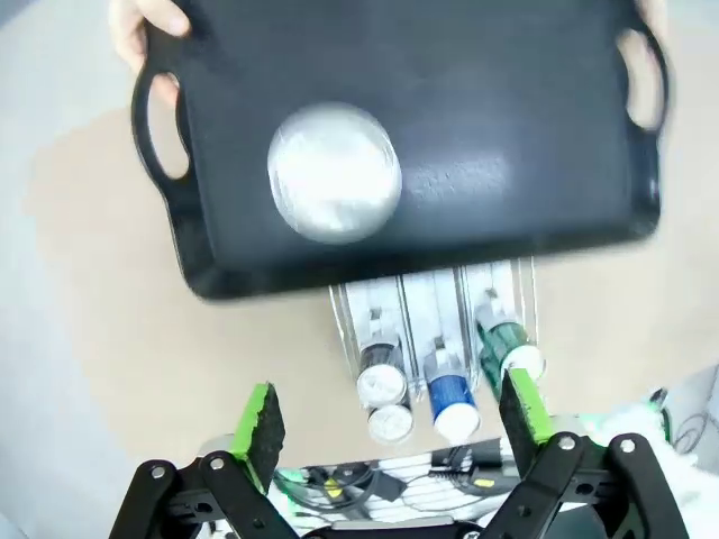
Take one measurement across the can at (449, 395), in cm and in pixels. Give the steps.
Physical size ≈ 4.7 cm
Endpoints: (430, 401), (470, 389)
Apparent size = √((470 - 430)² + (401 - 389)²) = 42 px
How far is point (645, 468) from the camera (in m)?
0.073
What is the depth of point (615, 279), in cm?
50.2
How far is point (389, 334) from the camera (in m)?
0.510
